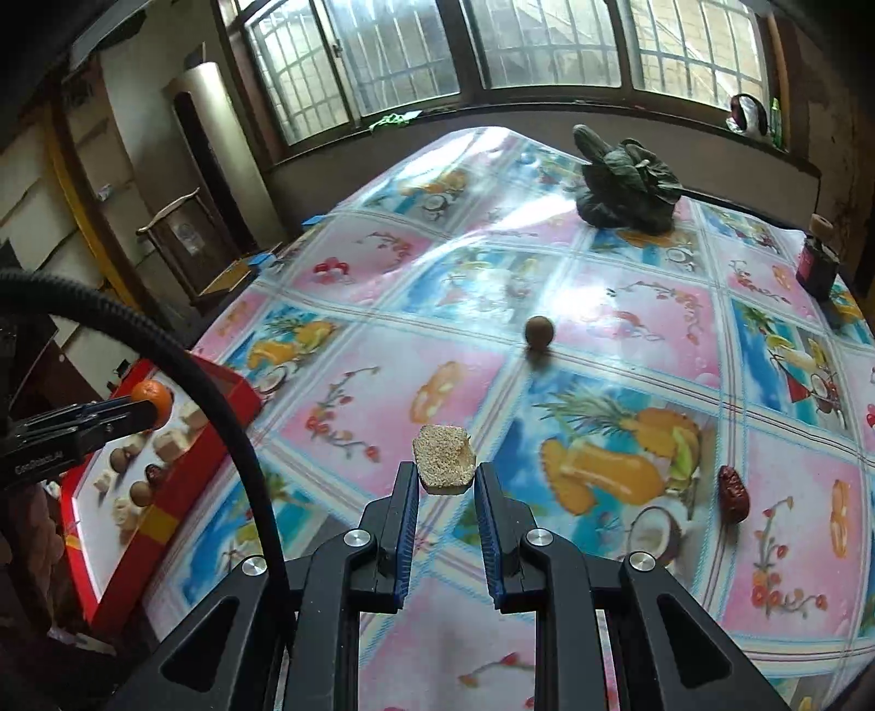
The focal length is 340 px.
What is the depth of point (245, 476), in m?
0.045
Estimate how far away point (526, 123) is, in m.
0.905
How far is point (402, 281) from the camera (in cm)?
32.7
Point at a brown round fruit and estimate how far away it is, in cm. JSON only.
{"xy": [539, 331], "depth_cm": 21.1}
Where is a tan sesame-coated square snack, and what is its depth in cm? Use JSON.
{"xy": [443, 454], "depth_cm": 12.3}
